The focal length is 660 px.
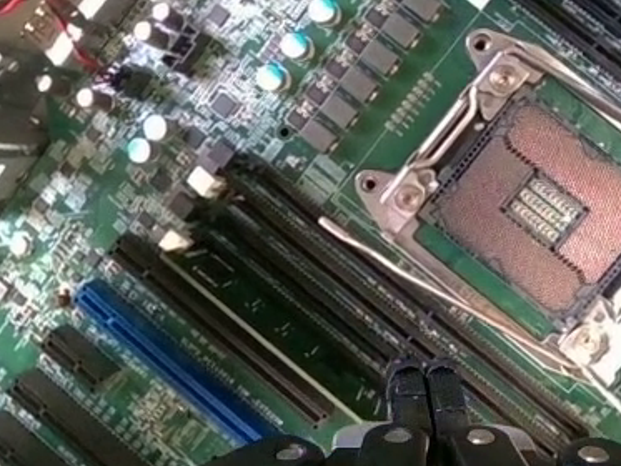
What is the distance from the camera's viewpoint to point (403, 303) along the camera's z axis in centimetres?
20.8

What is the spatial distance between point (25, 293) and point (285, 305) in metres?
0.095

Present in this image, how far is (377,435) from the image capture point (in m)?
0.114

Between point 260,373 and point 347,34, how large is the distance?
0.364 ft

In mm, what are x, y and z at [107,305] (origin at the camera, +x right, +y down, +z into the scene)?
(-66, 23, 222)

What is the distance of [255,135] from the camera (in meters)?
0.215

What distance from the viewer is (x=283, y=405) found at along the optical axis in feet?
0.727

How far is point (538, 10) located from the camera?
7.34 inches

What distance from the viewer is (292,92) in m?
0.210

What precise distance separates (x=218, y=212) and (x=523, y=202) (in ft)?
0.312

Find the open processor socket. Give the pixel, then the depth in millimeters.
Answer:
[545,203], 196 millimeters

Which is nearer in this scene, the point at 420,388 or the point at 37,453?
the point at 420,388

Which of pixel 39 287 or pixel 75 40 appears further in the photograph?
pixel 39 287

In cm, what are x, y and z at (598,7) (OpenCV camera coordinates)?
(8.5, -6.6, 18.2)

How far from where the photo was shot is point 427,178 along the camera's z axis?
20.1 cm

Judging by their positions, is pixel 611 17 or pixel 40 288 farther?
pixel 40 288

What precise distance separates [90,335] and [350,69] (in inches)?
5.02

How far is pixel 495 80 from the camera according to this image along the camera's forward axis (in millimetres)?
189
